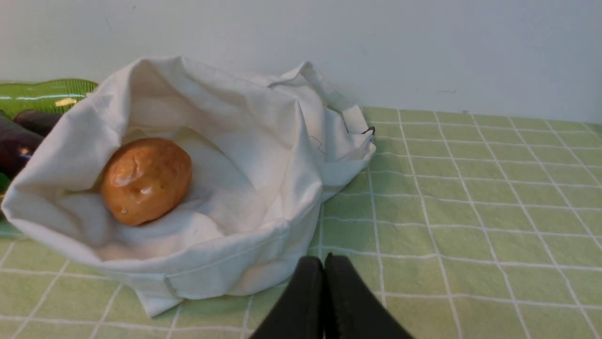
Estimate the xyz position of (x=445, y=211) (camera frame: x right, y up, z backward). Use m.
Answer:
(0.128, -0.032, -0.404)

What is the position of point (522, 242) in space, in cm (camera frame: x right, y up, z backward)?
(18.5, -5.7, -37.4)

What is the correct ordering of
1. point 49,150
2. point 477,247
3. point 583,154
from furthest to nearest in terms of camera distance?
point 583,154 > point 477,247 > point 49,150

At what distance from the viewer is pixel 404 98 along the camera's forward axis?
1.912ft

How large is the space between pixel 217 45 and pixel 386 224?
0.334 meters

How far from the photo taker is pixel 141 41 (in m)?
0.561

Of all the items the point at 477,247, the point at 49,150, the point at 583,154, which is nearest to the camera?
the point at 49,150

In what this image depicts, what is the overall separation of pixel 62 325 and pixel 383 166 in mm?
324

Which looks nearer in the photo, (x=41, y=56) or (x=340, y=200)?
(x=340, y=200)

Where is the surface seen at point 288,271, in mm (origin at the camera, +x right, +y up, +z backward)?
(-16, -72, -324)

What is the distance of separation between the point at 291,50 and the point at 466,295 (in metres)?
0.370

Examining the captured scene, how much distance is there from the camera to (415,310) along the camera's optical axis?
30.7 centimetres

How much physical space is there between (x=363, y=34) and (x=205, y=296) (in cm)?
38.0

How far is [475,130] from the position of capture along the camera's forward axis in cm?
55.2

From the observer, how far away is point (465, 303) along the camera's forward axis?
0.314m

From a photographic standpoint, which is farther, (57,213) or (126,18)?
(126,18)

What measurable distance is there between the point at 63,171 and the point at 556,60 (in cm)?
55.1

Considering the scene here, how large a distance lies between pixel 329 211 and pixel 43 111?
35.8 cm

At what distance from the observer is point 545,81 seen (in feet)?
1.808

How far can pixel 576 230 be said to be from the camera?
1.281 ft

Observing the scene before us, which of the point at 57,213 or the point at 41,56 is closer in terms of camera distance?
the point at 57,213

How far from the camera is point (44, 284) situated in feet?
1.037

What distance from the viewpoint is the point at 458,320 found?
301 millimetres
